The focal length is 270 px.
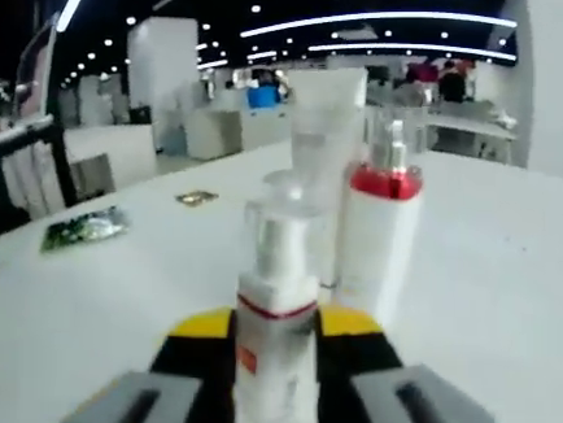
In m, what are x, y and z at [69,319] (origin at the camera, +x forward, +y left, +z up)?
(0.182, 0.196, -0.107)

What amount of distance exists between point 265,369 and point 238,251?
213 mm

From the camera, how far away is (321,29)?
4.803 meters

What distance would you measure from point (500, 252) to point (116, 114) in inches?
226.95

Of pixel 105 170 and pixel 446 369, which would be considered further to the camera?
pixel 105 170

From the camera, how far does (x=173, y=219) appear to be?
0.386 metres

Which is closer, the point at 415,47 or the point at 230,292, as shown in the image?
the point at 230,292

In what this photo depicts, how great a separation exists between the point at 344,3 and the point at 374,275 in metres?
5.053

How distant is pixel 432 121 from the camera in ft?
6.522

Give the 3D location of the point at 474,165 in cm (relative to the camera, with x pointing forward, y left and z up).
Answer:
(63.9, -56.3, 12.1)

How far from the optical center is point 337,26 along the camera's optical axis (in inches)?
184.11

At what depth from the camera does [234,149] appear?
152.58 inches

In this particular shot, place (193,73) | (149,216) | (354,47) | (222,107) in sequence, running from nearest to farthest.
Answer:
(149,216) < (222,107) < (193,73) < (354,47)

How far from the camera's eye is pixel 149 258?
28.9 centimetres

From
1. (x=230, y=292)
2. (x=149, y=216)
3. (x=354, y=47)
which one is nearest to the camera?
(x=230, y=292)

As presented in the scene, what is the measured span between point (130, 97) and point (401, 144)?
17.561 ft

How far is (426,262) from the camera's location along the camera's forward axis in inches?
10.47

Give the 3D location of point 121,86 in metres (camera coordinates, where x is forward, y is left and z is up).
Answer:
(4.311, 3.209, 2.438)

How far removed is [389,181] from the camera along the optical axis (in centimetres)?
13.2

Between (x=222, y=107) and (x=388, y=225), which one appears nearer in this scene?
(x=388, y=225)

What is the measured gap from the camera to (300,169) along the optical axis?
177 mm

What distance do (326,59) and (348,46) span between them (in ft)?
1.872

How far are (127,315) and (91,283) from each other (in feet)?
0.255
